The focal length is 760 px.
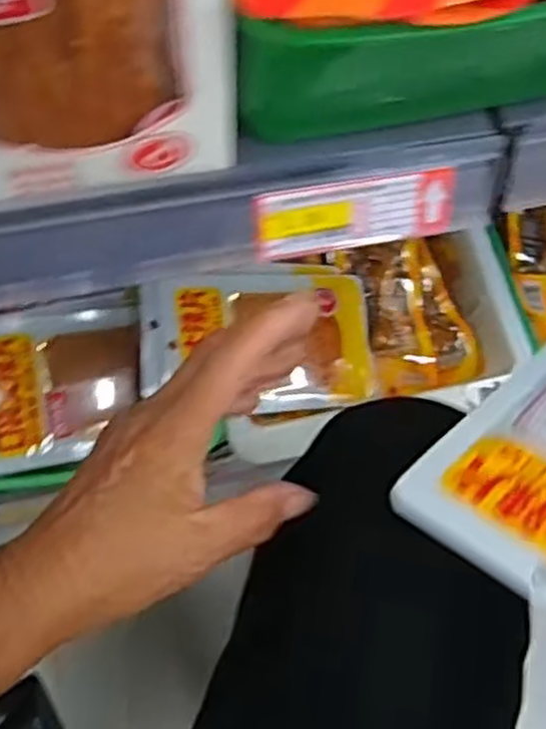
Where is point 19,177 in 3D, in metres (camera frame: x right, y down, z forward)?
(-0.103, -0.076, 0.296)

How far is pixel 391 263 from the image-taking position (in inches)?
25.61

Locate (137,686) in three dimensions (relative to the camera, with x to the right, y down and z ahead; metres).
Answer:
(-0.125, 0.287, 0.747)

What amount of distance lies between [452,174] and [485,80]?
0.046 m

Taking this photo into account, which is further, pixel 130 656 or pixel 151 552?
pixel 130 656

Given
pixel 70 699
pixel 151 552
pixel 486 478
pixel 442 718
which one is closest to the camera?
pixel 486 478

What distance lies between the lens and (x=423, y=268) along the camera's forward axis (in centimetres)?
65.6

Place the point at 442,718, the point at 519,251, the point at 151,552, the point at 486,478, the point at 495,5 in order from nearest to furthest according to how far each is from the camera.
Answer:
the point at 495,5 < the point at 486,478 < the point at 151,552 < the point at 442,718 < the point at 519,251

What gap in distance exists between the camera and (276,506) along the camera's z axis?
0.332 m

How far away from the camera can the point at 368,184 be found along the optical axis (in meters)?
0.347

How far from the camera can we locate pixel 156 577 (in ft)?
1.021

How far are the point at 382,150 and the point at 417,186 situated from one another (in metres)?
0.025

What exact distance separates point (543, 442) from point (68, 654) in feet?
1.973

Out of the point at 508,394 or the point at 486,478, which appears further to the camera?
the point at 508,394

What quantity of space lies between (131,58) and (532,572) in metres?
0.211

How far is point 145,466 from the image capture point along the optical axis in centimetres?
30.5

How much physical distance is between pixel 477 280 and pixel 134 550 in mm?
430

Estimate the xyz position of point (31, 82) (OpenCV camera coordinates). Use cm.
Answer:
(-8.3, -9.7, 24.7)

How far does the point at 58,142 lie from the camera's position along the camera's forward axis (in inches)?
10.97

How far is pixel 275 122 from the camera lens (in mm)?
332

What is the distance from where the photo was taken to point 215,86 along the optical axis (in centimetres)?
27.2

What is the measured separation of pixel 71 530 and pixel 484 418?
0.166 meters

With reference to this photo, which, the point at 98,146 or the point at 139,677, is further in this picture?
the point at 139,677
